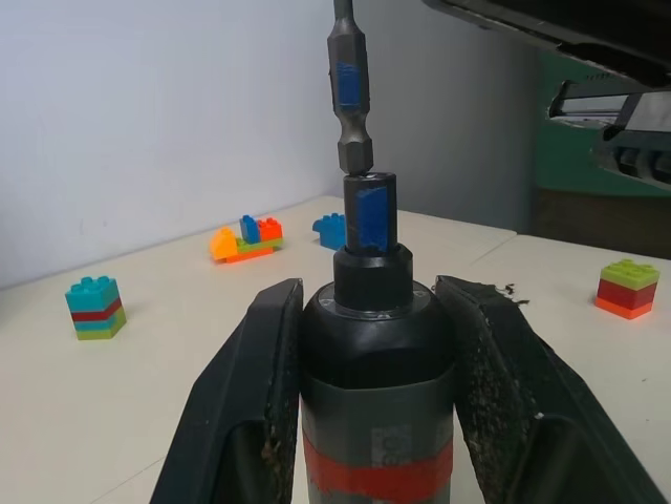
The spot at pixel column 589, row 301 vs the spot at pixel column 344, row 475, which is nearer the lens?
The spot at pixel column 344, row 475 is closer.
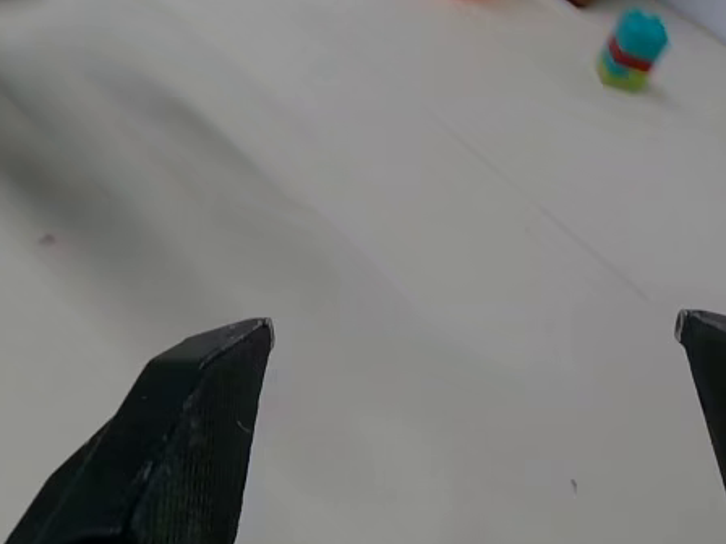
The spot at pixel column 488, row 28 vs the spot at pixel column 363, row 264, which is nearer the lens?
The spot at pixel column 363, row 264 is closer.
